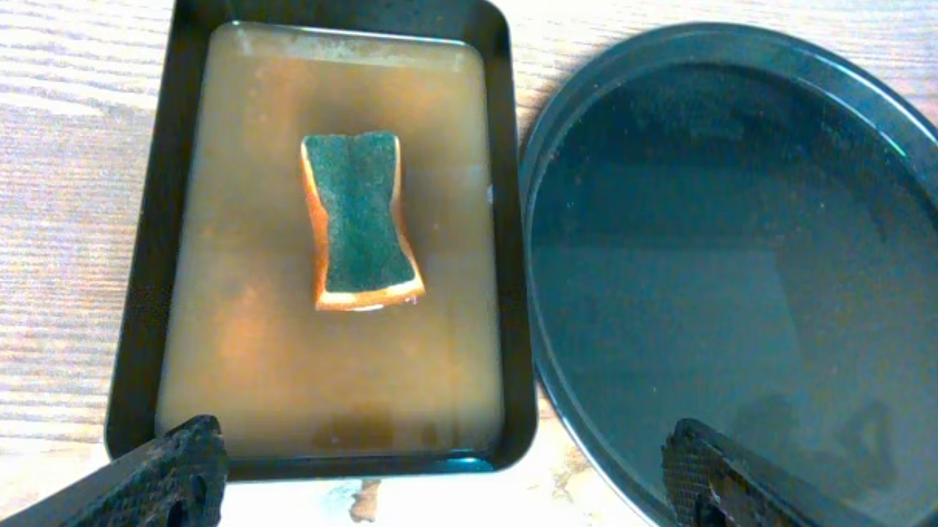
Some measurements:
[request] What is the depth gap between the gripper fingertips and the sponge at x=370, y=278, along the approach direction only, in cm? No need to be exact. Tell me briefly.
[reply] 15 centimetres.
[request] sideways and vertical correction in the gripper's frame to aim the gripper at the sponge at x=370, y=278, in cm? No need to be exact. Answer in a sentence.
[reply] Move 4 centimetres to the left and 4 centimetres down.
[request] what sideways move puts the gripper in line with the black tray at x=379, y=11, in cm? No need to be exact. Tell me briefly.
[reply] Looks like 4 centimetres to the left.
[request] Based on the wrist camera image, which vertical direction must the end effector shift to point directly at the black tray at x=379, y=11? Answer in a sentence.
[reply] Go up.
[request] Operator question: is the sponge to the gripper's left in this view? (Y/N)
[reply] Y
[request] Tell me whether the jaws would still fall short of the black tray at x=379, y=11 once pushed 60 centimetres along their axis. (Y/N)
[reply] N
